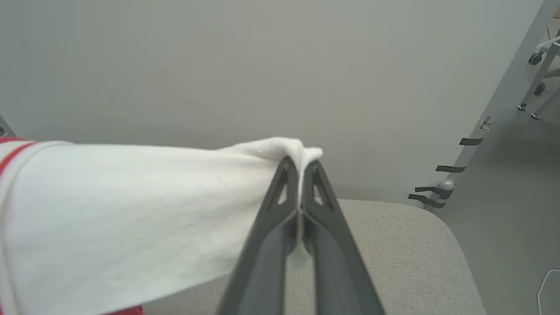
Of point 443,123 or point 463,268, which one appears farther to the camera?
point 443,123

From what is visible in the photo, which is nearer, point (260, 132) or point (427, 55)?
point (427, 55)

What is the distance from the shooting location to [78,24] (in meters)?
0.554

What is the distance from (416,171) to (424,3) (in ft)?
1.356

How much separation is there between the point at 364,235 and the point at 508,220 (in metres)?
0.823

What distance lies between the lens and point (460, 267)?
1.546 feet

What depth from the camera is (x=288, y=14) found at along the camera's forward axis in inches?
19.14

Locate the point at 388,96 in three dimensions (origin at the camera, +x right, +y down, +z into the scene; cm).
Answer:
(21.7, -12.1, 58.1)

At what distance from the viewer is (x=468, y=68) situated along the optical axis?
1.686ft

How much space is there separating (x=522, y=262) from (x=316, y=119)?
0.822m

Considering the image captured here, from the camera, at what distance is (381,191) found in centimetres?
79.8

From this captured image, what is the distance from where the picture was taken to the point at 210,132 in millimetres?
719

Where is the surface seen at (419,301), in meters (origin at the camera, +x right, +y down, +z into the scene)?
(0.198, 0.205, 0.428)

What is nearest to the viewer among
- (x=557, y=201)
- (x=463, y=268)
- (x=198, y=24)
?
(x=463, y=268)

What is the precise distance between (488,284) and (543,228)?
331 millimetres

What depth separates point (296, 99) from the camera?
616mm

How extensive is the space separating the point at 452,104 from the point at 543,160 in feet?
3.183

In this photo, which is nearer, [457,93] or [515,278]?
[457,93]

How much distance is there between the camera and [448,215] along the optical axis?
3.338 feet

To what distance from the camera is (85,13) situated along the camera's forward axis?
0.535 m

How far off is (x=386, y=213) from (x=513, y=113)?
131.8cm

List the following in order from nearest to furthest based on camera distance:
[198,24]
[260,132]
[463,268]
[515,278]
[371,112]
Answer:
[463,268] → [198,24] → [371,112] → [260,132] → [515,278]

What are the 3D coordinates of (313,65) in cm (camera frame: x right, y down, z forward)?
(6.4, -17.3, 55.2)
